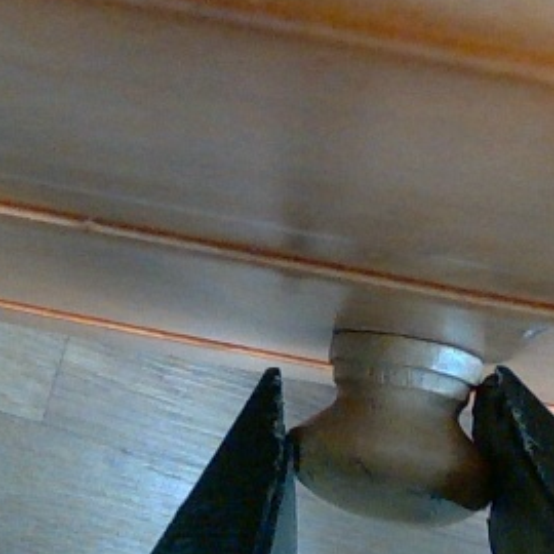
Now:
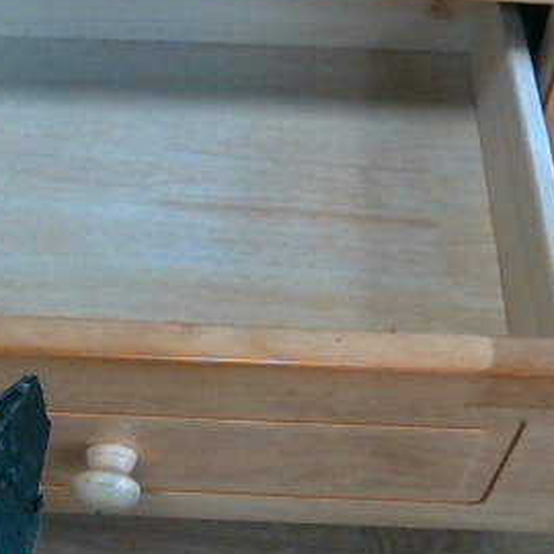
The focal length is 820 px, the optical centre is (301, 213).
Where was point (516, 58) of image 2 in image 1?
out of view
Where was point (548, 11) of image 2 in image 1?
out of view
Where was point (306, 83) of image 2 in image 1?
out of view
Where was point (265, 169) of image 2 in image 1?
out of view
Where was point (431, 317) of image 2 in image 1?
out of view
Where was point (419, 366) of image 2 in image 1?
out of view
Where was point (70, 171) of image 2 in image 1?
out of view
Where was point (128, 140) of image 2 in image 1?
out of view
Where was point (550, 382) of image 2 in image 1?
out of view
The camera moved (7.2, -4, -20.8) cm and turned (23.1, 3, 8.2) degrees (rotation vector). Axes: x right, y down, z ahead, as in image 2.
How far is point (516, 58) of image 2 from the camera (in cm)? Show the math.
Match in image 1: out of view, so can't triangulate
Depth ≈ 39.1 cm
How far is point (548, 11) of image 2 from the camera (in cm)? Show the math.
Match in image 1: out of view, so can't triangulate
Depth ≈ 40.4 cm
